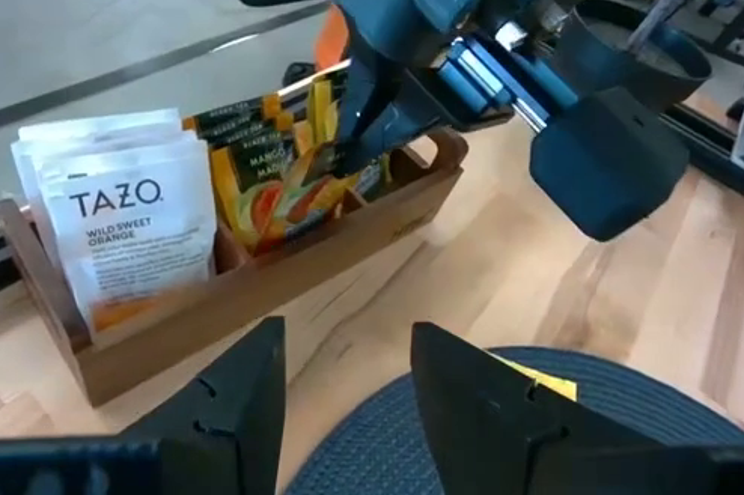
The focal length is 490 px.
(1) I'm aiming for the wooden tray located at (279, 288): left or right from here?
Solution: Left
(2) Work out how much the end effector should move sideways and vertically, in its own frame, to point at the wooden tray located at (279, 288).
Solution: Left 2.7 cm; down 4.7 cm
